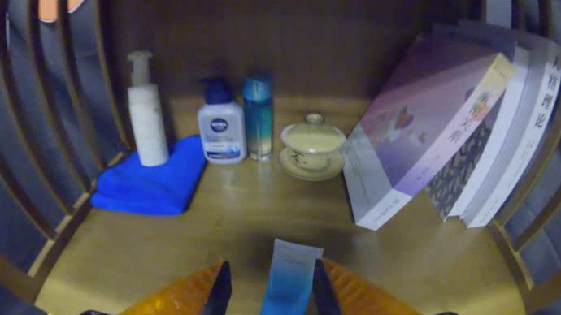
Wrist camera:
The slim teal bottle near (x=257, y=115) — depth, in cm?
The camera is separated from the slim teal bottle near (x=257, y=115) by 33.6 centimetres.
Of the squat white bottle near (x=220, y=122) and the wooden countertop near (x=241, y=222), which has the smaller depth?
Comparing the squat white bottle near (x=220, y=122) and the wooden countertop near (x=241, y=222), the smaller distance from the camera belongs to the wooden countertop.
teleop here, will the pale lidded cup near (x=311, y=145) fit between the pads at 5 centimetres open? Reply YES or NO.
NO.
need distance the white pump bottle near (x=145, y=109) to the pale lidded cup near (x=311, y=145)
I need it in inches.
The white pump bottle near (x=145, y=109) and the pale lidded cup near (x=311, y=145) are 8.8 inches apart.
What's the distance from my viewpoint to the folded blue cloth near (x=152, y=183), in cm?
The depth of the folded blue cloth near (x=152, y=183) is 29.3 centimetres.
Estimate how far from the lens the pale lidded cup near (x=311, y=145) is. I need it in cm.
The estimated depth of the pale lidded cup near (x=311, y=145) from the camera is 30.9 centimetres.
